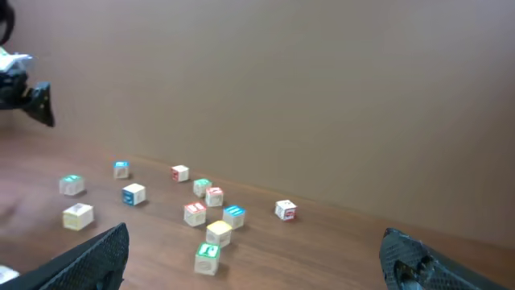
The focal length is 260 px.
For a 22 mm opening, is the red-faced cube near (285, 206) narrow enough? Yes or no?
No
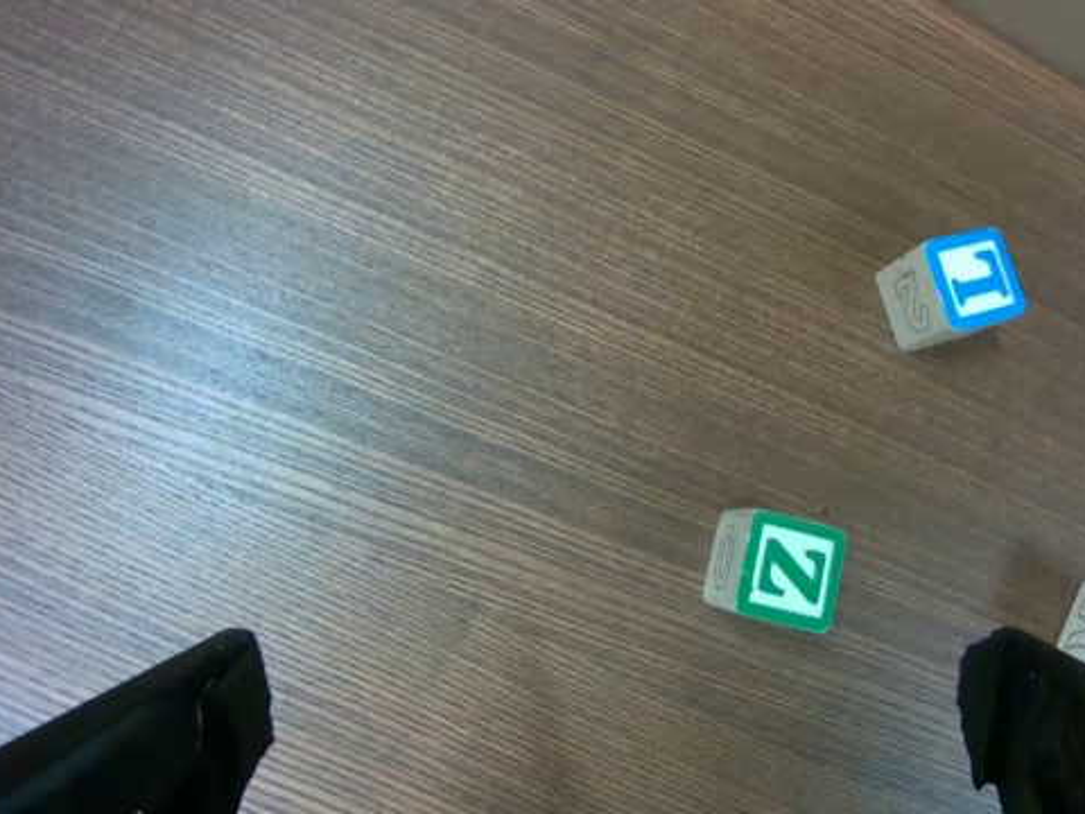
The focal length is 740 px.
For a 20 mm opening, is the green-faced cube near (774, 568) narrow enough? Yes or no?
No
